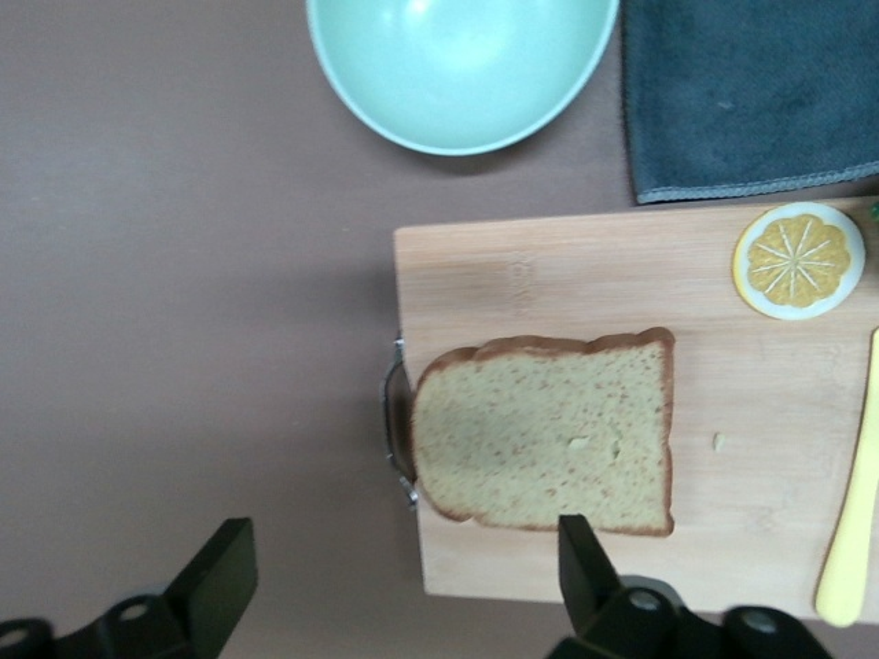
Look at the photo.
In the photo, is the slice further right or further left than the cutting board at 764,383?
left
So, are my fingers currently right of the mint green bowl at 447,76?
no
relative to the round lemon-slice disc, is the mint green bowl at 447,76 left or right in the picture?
left
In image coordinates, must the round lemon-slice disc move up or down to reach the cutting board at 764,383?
down
